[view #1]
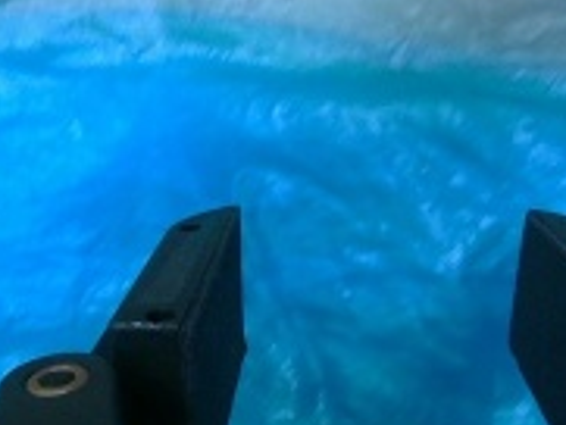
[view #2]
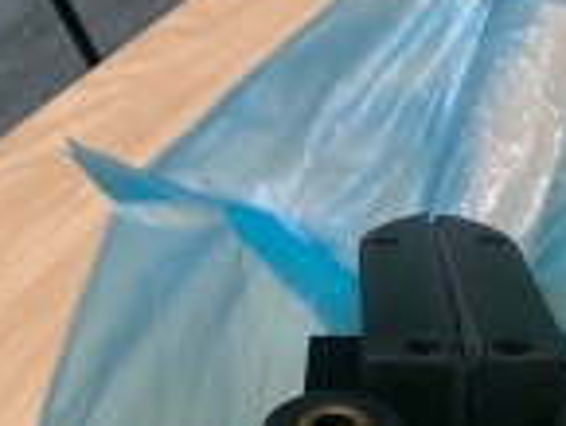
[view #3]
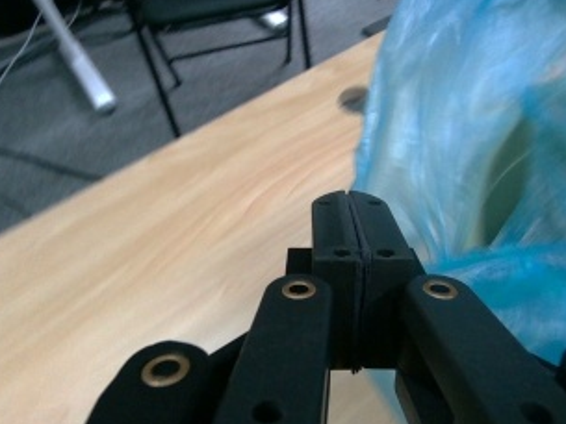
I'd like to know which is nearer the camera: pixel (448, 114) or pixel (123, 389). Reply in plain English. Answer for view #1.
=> Pixel (123, 389) is in front.
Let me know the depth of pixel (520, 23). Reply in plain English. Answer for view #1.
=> That's 13.7 centimetres.
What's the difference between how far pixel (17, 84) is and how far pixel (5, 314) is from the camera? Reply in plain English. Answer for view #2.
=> 102.0 centimetres, approximately.
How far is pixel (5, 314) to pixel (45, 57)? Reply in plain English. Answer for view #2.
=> Close to 111.0 centimetres.
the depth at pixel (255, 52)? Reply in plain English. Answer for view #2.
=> 42.9 centimetres from the camera.
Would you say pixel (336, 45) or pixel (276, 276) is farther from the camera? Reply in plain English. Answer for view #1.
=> The farther one is pixel (336, 45).
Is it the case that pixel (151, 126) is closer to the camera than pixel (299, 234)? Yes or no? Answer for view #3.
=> no
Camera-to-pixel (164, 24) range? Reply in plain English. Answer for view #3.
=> I'd estimate 98.4 centimetres.
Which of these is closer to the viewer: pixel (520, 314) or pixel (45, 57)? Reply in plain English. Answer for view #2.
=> Pixel (520, 314) is the nearer one.
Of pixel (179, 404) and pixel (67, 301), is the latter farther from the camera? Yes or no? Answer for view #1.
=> yes
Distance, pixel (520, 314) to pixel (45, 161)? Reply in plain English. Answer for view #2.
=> Straight line: 36.5 centimetres.
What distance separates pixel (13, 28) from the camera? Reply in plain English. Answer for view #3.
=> Pixel (13, 28) sits about 175.1 centimetres away.
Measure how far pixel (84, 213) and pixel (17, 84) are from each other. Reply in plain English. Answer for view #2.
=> Straight line: 107.1 centimetres.
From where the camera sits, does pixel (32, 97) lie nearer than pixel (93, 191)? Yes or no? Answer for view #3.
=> no
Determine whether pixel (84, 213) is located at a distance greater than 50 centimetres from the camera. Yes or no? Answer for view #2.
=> no
